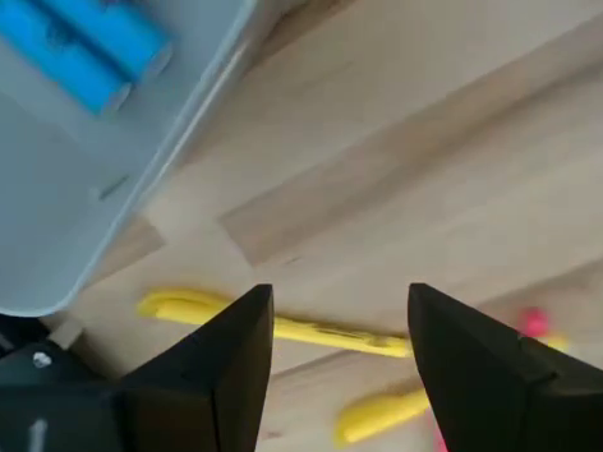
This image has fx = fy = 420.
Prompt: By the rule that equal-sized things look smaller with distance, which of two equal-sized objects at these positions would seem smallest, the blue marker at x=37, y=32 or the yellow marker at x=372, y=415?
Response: The yellow marker

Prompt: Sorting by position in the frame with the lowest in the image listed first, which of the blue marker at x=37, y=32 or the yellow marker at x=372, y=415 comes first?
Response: The yellow marker

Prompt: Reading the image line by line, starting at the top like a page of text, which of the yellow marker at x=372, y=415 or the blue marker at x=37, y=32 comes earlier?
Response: The blue marker

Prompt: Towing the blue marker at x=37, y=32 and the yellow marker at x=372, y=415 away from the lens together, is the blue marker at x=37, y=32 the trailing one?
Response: Yes

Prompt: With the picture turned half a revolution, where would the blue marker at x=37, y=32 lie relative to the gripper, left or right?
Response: Right

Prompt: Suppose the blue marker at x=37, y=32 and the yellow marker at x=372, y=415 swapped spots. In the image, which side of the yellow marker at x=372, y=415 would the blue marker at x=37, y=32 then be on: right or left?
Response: Right

